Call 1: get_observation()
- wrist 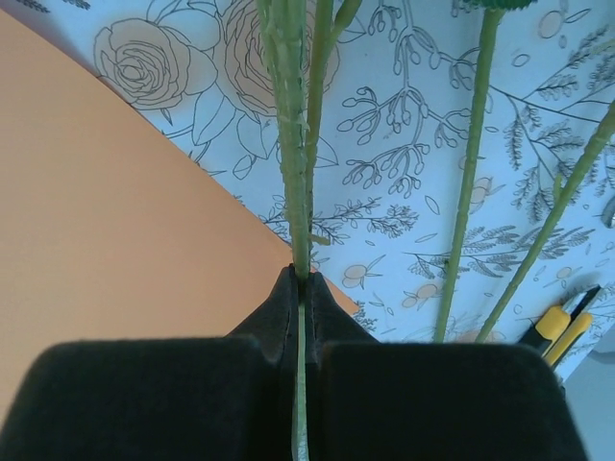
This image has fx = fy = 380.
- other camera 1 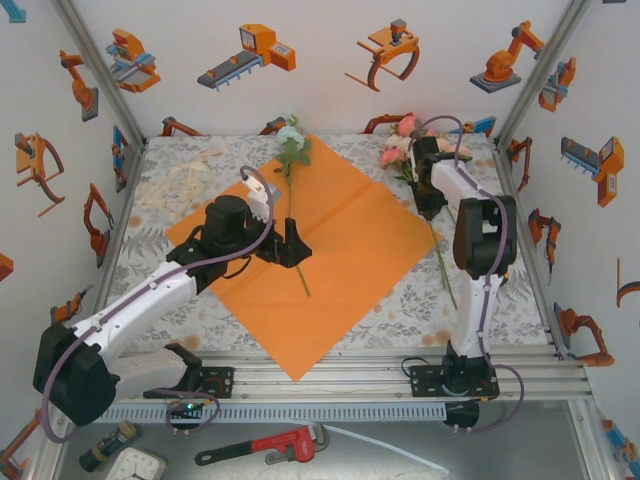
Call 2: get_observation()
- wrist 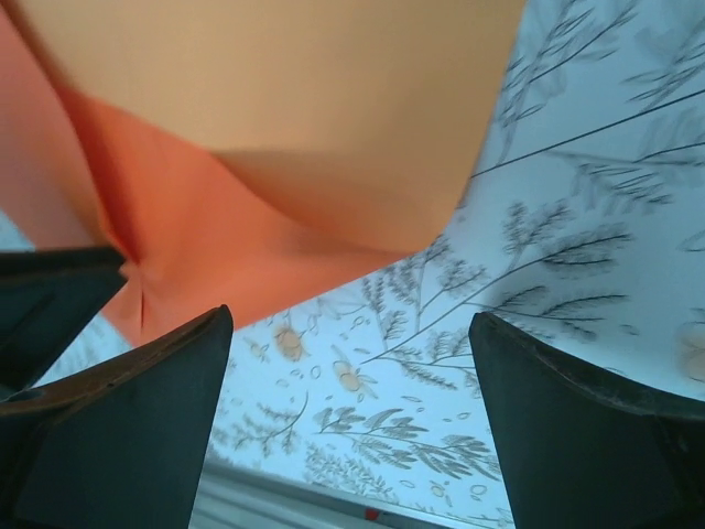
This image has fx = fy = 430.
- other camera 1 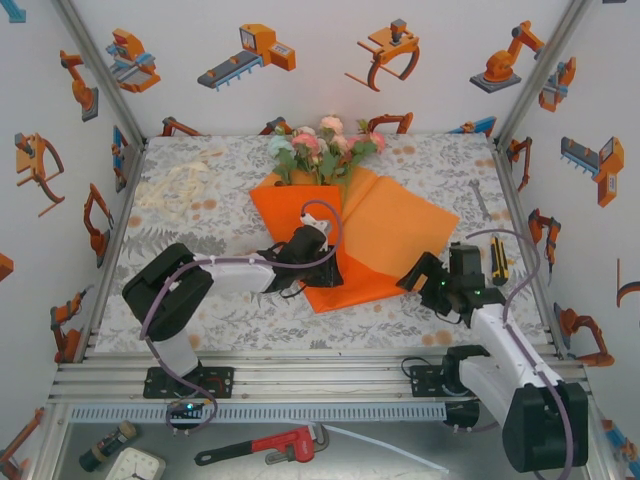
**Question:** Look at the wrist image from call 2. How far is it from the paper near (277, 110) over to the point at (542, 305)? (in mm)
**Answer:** 122

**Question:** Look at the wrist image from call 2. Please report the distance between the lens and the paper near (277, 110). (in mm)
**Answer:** 170

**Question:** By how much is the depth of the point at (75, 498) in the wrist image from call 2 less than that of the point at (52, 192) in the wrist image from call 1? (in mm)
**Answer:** 58

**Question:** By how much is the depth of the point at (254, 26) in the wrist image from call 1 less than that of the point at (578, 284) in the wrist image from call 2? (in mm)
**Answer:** 22

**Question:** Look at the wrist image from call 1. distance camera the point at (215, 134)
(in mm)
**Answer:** 129

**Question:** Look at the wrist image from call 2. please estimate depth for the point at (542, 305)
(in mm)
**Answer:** 143

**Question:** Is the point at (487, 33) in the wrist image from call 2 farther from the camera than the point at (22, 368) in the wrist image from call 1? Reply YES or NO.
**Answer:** NO

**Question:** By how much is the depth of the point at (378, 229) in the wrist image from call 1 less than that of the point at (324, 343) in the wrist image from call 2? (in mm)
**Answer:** 40

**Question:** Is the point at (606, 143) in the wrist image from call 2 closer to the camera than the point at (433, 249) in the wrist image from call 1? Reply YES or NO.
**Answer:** YES

